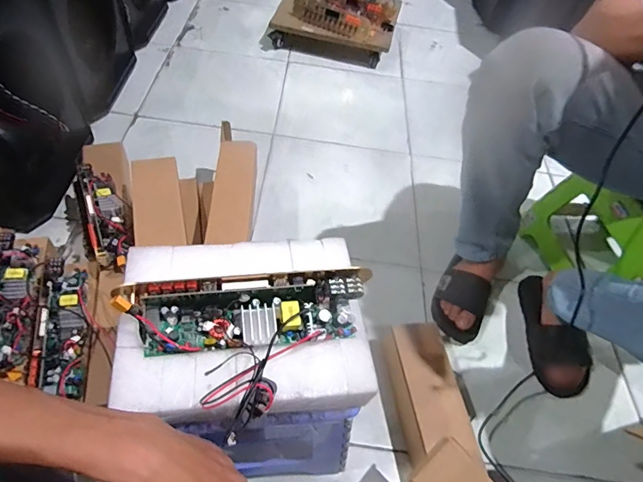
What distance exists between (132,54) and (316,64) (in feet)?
1.924

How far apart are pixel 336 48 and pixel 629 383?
1.212 meters

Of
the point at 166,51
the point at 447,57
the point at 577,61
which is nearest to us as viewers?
the point at 577,61

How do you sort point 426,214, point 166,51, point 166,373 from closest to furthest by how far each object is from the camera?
point 166,373 → point 426,214 → point 166,51

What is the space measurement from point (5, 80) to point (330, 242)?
71.4cm

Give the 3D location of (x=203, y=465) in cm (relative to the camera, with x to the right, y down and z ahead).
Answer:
(-8.4, 16.1, 28.2)

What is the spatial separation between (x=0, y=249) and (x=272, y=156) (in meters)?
0.641

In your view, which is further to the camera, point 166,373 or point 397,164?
point 397,164

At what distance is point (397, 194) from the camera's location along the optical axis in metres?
1.090

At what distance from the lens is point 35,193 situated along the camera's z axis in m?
0.920

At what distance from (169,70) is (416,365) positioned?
112.8 cm

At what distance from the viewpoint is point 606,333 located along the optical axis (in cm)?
68.3

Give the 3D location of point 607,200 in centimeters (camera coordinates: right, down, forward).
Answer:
(54.5, -7.6, 84.6)

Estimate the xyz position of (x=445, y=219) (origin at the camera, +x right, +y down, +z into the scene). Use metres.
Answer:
(0.305, -0.051, 1.063)

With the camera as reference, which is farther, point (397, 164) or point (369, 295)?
point (397, 164)

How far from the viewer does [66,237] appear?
0.865 metres

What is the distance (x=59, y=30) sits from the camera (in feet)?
2.959

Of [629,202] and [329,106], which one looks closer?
[629,202]

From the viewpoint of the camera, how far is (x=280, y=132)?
45.94 inches

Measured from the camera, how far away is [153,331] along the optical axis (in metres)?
0.441

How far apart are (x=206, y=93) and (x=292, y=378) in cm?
107.7

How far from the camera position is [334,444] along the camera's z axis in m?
0.579

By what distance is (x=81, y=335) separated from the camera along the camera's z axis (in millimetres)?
658
